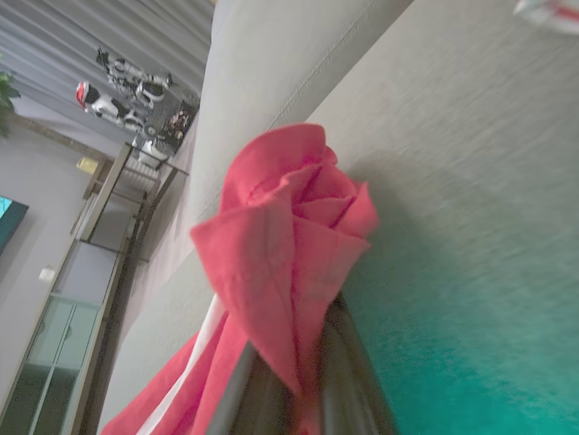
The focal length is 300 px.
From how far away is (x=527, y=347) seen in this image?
3.07 inches

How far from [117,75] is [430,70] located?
11.689 feet

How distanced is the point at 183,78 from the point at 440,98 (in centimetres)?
382.8

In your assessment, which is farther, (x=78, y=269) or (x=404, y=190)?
(x=78, y=269)

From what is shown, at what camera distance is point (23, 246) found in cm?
231.7

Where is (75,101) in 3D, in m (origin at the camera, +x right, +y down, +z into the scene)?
(-2.406, -1.298, 3.491)

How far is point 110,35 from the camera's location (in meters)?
3.124

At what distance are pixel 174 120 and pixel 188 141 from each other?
15.56 inches

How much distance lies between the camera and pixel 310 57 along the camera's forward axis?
16.37 inches

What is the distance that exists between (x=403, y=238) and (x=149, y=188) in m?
3.557

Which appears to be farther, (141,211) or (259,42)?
(141,211)

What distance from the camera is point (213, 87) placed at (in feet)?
2.509

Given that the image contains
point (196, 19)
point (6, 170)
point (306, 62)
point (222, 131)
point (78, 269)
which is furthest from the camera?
point (196, 19)

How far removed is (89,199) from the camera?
273.1cm

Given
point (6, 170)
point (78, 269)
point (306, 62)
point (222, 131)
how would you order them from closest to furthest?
point (306, 62), point (222, 131), point (78, 269), point (6, 170)

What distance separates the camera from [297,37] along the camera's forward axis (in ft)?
1.467

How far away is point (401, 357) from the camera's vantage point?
0.105 metres

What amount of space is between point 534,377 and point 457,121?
0.102 m

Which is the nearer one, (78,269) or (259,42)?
(259,42)

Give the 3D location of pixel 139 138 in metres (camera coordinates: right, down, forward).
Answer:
(-1.596, -0.832, 3.288)

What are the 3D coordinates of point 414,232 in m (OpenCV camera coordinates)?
(0.053, 0.006, 0.123)

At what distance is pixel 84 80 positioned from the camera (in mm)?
3358

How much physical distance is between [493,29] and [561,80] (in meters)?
0.053
